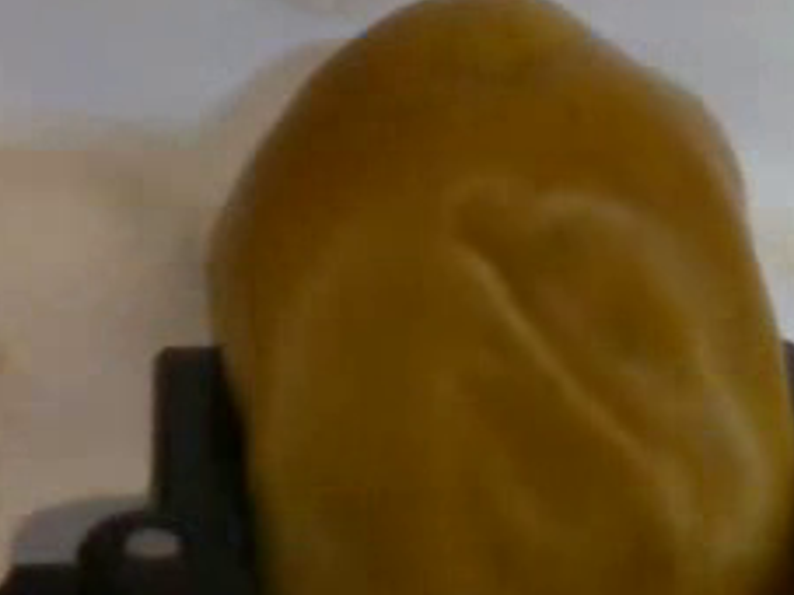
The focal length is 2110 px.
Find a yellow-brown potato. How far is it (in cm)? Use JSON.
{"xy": [508, 372], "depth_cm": 15.7}
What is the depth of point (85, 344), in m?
0.253
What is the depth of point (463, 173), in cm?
16.7
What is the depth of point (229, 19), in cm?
25.4
